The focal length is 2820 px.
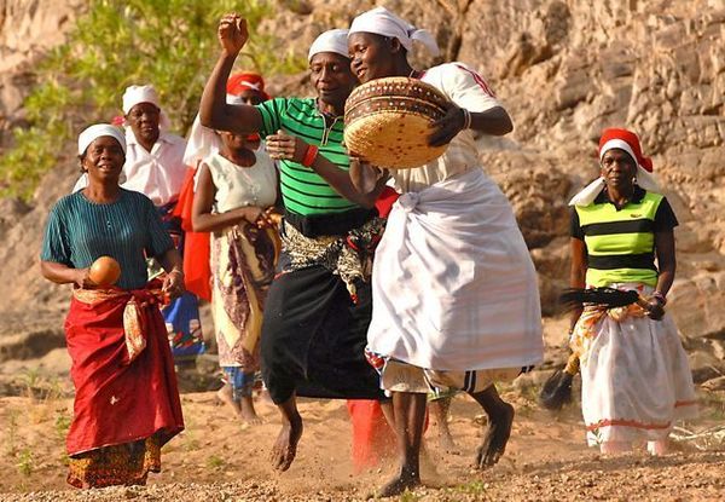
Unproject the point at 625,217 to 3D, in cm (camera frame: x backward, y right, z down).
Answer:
(-1652, 154, -20)

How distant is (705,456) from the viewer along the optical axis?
13.7 meters

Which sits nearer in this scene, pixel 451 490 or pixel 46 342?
pixel 451 490

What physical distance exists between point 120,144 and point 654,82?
10.7 m

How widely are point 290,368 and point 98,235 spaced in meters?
1.75

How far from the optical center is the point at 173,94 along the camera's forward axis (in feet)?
94.7

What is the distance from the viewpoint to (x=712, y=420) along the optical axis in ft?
62.8

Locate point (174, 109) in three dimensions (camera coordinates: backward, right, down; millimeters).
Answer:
(-29047, -1935, -1456)

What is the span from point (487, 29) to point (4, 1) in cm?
1140

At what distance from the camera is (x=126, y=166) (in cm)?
2066

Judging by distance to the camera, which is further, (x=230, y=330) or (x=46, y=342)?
(x=46, y=342)

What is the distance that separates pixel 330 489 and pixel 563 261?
427 inches

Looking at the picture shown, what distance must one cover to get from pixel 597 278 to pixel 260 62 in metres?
12.1

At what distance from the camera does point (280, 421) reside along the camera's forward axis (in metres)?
18.5

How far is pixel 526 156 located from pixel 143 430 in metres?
10.8

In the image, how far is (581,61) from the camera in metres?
25.8

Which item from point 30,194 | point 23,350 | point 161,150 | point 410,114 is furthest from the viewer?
point 30,194

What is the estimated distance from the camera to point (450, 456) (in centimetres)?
1614

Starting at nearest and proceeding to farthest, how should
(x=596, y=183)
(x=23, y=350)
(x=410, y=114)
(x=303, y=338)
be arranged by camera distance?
(x=410, y=114) < (x=303, y=338) < (x=596, y=183) < (x=23, y=350)

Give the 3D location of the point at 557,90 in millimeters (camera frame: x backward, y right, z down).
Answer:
(-25703, 1778, -1464)

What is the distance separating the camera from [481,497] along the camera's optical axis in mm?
11062

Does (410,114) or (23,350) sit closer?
(410,114)

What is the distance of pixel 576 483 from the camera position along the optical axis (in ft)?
37.4
